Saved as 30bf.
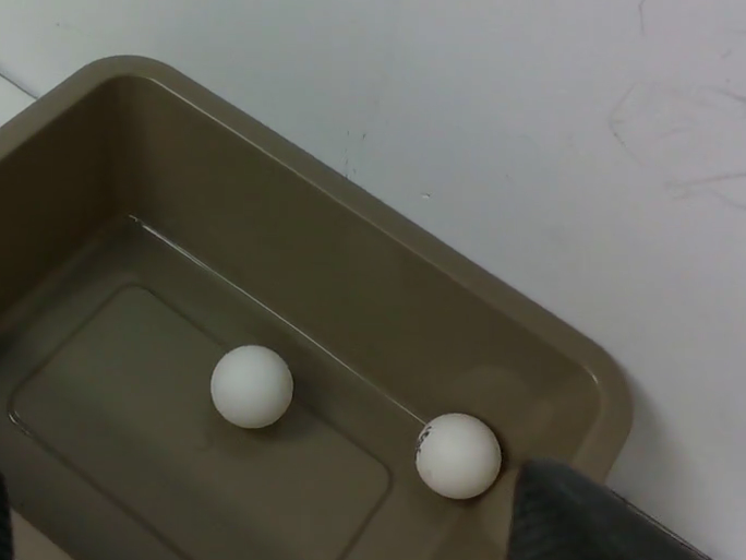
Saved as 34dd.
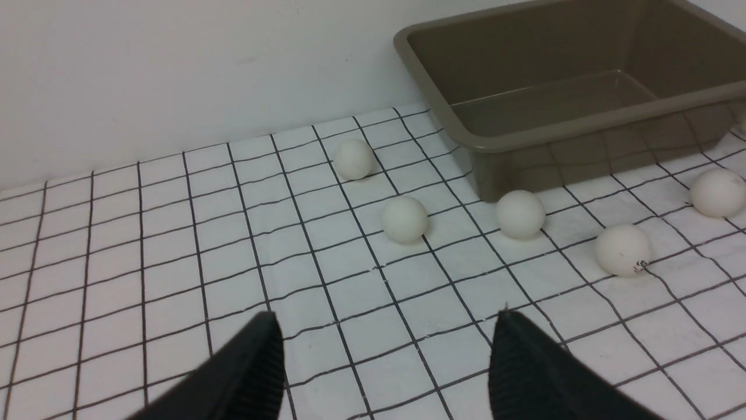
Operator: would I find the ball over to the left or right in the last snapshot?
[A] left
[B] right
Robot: B
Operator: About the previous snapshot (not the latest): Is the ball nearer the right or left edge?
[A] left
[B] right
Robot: A
